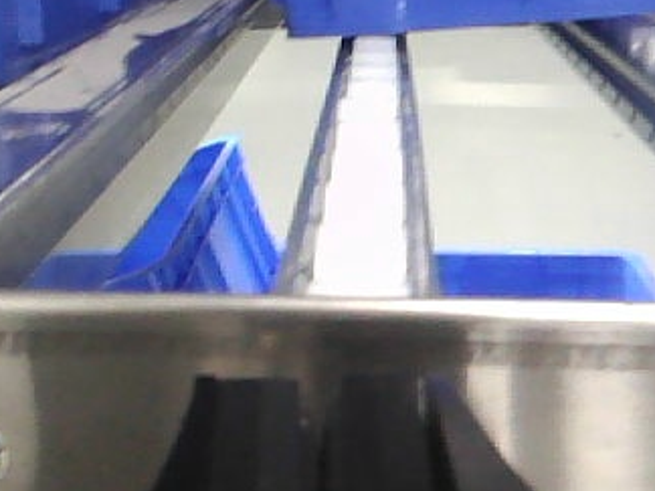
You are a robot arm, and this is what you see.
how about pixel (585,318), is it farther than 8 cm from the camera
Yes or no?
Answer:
yes
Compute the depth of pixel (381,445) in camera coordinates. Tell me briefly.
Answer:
The image puts pixel (381,445) at a depth of 10.0 cm.
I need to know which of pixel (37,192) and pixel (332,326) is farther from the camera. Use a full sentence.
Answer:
Between pixel (332,326) and pixel (37,192), the one that lies farther from the camera is pixel (37,192).
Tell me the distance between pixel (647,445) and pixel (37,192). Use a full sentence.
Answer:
Measured point to point, pixel (647,445) and pixel (37,192) are 15.9 cm apart.
